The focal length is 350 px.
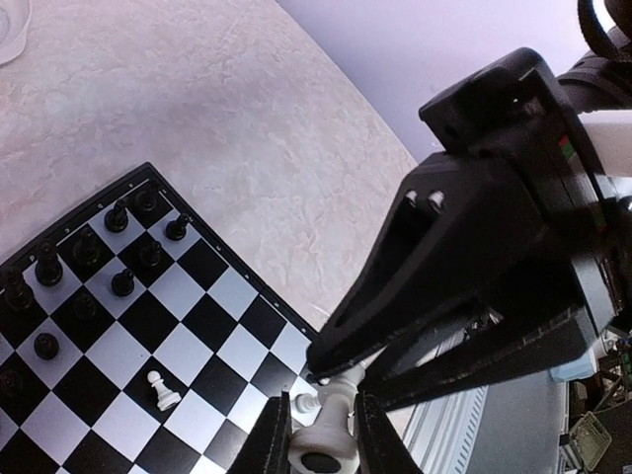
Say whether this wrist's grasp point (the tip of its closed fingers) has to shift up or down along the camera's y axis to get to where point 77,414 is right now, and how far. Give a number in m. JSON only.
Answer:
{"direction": "down", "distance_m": 0.050}

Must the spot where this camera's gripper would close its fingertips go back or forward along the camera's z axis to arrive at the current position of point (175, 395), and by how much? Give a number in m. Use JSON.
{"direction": "forward", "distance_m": 0.090}

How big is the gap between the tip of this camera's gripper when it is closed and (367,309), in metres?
0.033

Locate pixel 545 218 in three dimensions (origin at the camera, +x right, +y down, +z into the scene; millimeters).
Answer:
(53, -4, 69)

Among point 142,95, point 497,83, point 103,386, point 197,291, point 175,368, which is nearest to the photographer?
point 497,83

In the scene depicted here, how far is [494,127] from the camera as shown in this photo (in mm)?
87

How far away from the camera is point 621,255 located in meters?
0.074

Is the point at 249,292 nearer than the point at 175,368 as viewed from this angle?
No

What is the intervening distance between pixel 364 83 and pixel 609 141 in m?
0.703

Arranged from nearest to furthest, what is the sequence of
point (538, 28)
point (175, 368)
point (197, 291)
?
point (175, 368) → point (197, 291) → point (538, 28)

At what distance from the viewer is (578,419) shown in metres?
1.173

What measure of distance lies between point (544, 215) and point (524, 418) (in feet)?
2.061

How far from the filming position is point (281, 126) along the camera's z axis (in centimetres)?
42.3

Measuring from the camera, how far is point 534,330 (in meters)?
0.079

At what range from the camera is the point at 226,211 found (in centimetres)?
30.9

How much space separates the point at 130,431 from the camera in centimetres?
16.5

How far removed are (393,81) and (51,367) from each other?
725 millimetres

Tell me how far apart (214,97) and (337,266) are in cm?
23.6

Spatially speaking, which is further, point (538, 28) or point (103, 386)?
point (538, 28)

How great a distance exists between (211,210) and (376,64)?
548mm

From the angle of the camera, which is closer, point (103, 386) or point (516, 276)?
point (516, 276)

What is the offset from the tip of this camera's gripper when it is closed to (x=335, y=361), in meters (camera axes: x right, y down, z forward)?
(0.004, -0.014, 0.003)

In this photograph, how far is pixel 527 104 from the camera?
72 millimetres

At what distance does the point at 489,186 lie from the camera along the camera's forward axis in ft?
0.232

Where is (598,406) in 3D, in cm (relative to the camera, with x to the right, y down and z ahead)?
(235.8, 141.4, 200.3)

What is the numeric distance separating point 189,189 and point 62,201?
0.371 ft

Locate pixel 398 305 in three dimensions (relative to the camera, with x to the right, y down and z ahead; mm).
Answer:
(21, 17, 86)
